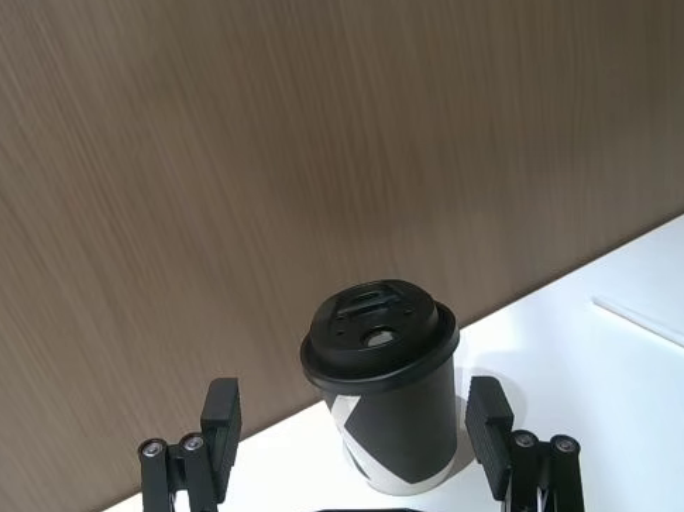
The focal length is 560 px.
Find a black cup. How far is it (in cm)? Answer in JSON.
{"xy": [378, 349], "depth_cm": 28.1}
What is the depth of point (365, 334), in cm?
29.7
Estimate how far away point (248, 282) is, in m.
0.382
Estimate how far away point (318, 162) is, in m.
0.378
